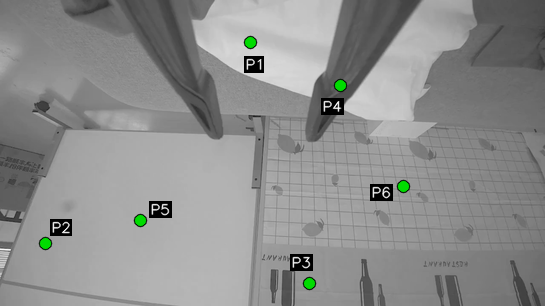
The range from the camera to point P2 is 89.0 centimetres.
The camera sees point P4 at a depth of 7.3 centimetres.
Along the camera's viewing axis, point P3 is 72.6 centimetres out.
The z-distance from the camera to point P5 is 94.0 centimetres.
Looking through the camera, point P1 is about 23.7 centimetres away.
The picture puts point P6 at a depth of 85.7 centimetres.
